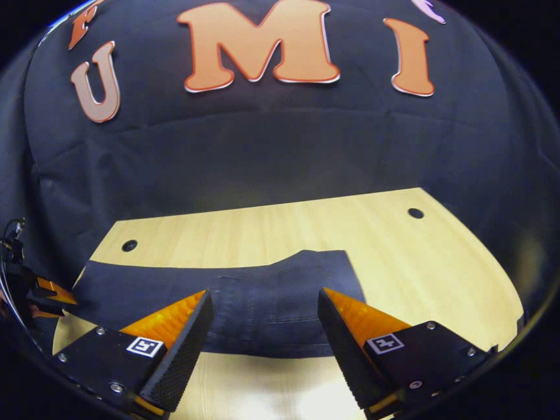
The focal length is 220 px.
[INFO] the pale wooden table located at (428, 260) distance to camera: 383 mm
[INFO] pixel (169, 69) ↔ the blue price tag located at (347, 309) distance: not visible
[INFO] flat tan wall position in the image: not in the image
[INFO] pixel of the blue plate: not in frame
